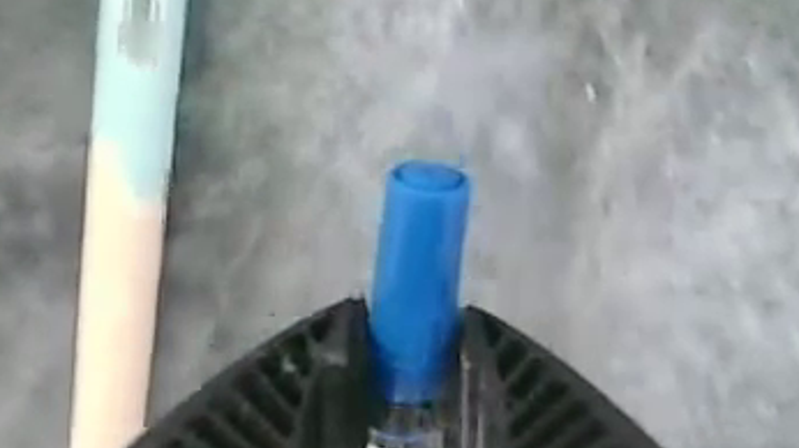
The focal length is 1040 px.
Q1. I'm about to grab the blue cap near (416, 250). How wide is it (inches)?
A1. 0.4

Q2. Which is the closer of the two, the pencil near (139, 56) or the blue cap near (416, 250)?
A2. blue cap

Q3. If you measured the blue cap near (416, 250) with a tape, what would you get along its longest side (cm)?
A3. 2.9

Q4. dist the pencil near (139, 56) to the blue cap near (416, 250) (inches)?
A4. 2.4

